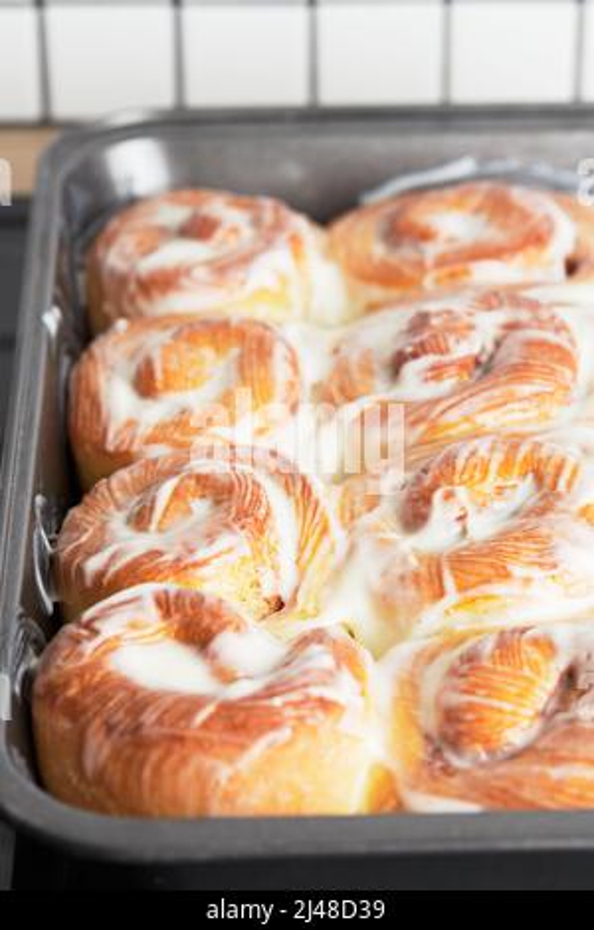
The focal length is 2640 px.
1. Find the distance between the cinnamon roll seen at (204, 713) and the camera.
0.690 m
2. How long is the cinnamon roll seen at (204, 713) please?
0.090 m
